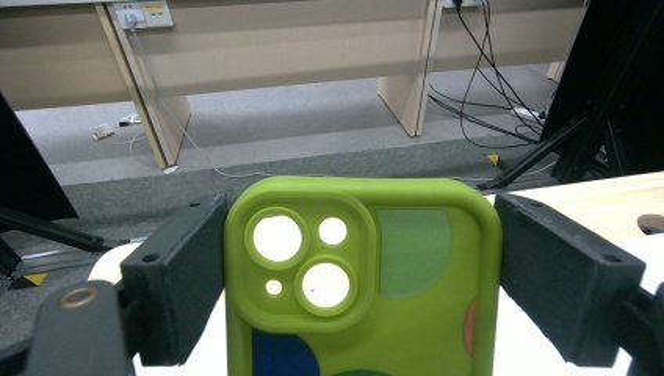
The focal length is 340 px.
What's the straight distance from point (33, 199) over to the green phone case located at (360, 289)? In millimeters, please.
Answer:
1397
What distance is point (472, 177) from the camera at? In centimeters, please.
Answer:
143.1
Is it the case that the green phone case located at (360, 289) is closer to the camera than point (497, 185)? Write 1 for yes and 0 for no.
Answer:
1
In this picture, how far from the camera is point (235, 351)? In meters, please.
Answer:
0.084
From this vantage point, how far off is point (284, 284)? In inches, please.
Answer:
3.2
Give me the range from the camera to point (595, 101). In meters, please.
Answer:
1.152
